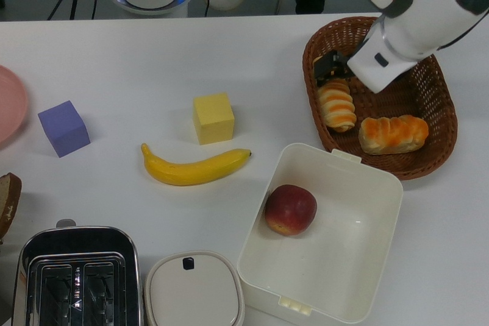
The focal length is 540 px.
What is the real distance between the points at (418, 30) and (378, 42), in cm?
7.2
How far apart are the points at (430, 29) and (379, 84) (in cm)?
10.5
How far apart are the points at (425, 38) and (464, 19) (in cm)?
5.8
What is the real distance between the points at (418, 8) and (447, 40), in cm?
5.8
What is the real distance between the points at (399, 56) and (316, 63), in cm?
17.5
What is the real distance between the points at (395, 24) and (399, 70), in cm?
6.6
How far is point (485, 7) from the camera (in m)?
0.640
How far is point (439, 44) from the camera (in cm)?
70.5
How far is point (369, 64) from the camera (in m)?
0.763
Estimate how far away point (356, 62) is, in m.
0.765
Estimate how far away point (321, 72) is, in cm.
89.1
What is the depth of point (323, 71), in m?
0.887
